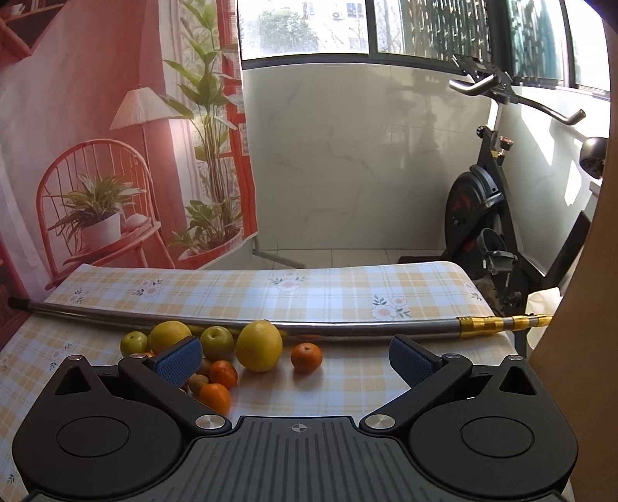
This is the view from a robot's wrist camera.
Q: Depth-wise, which is further back, the long metal pole or the exercise bike?
A: the exercise bike
Q: Depth-wise, which is further back, the large yellow fruit or the checked tablecloth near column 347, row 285?
A: the checked tablecloth
Q: Is the large yellow fruit more than 2cm in width?
A: yes
Q: The kiwi — depth?
A: 31.2cm
